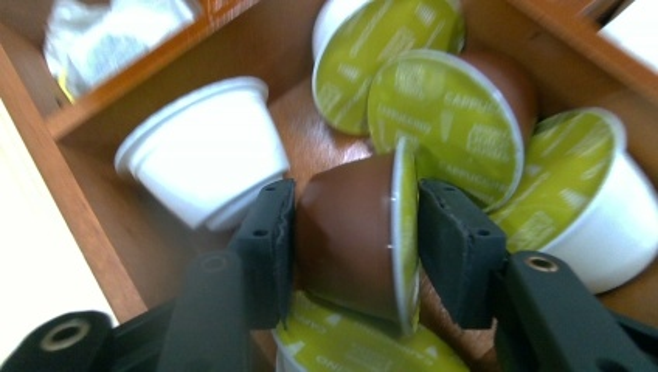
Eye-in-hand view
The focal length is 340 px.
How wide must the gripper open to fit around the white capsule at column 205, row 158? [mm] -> 32 mm
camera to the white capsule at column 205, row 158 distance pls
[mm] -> 91 mm
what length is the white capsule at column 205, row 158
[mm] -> 45 mm
